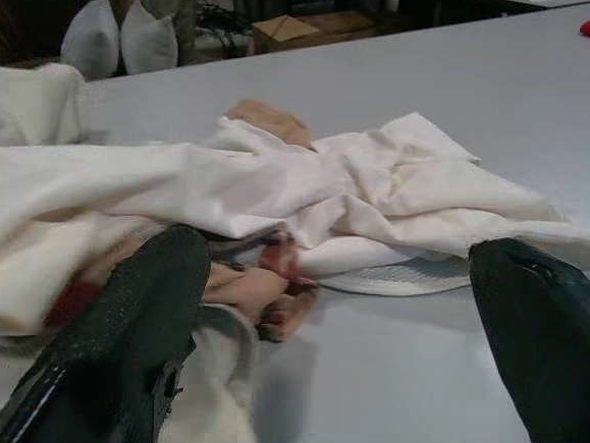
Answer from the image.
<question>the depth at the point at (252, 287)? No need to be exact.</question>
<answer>I'd estimate 205 millimeters.</answer>
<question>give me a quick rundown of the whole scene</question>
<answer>Crumpled cloth, mostly white or cream with some tan and reddish pieces, is lying on a pale grey tabletop. Two dark gripper fingers come in from the left and right in the foreground. Behind the table there are two whitish pillow-like shapes and a cardboard box.</answer>
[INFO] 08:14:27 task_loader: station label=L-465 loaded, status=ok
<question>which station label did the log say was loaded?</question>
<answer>The log says station label L-465 was loaded.</answer>
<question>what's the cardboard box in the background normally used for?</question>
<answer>storing or shipping things</answer>
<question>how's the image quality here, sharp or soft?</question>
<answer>a bit soft and grainy</answer>
